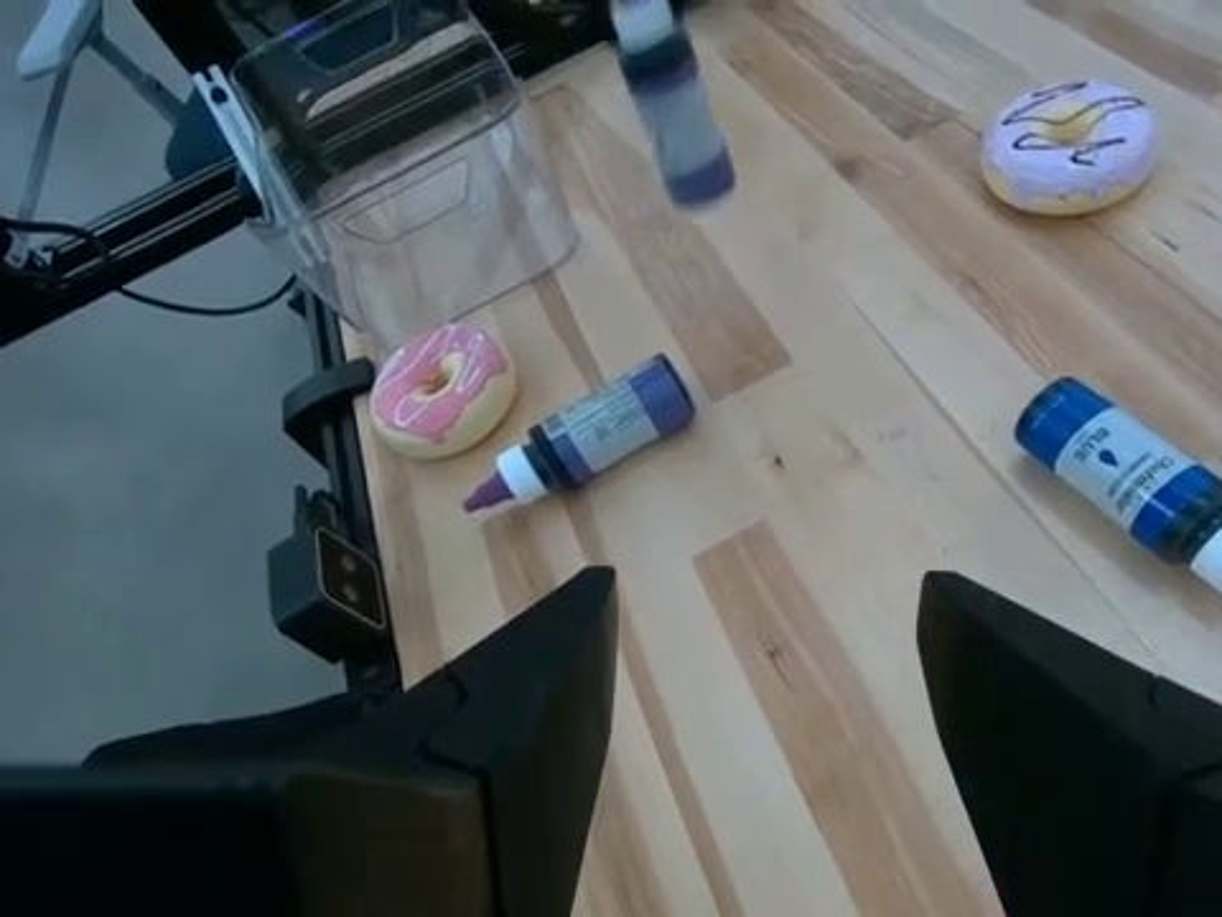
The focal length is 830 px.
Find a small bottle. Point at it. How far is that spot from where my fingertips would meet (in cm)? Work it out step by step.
Where the fingertips would meet: at (772, 604), depth ≈ 10.9 cm
Small bottle: at (1164, 497), depth ≈ 28.9 cm
Forward = object depth − fingertip depth = 28.9 − 10.9 = 18.0 cm
Right of the fingertips ≈ 15.6 cm
Down from the fingertips ≈ -0.7 cm
Straight-line distance = √(forward² + right² + down²) = √(18.0² + 15.6² + (-0.7)²) = 23.8 cm
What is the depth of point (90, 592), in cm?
182.0
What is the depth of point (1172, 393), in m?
0.348
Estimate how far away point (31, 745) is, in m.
1.614
